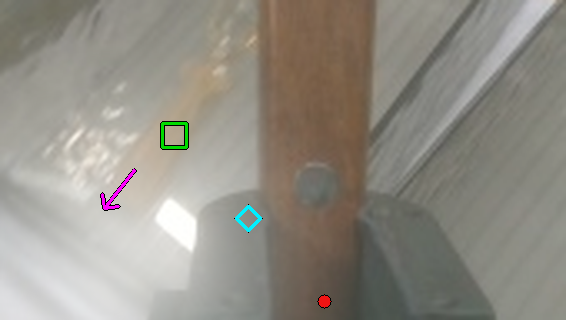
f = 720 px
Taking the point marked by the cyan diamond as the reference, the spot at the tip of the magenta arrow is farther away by 0.230 meters.
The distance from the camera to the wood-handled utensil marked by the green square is 0.334 meters.
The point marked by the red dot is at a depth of 0.091 meters.
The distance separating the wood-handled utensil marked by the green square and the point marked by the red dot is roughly 0.251 meters.
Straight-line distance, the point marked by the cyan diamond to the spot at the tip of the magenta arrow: 0.242 meters.
